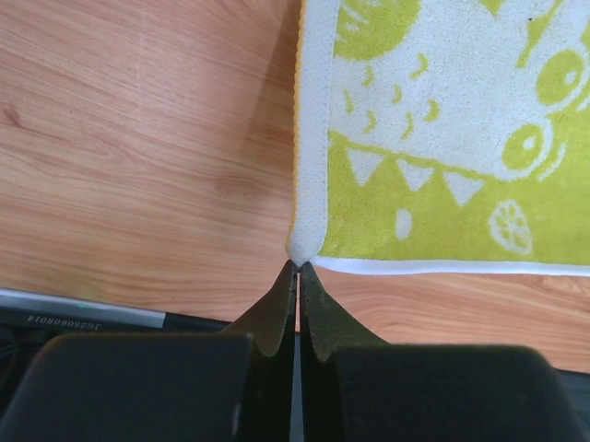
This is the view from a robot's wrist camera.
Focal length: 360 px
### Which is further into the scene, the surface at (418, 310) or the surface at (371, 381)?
the surface at (418, 310)

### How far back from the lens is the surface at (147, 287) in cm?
19.3 cm

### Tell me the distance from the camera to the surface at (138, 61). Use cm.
14.6 cm

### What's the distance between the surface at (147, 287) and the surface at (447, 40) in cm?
19.3 cm

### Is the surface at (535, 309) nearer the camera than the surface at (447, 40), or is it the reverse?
the surface at (447, 40)

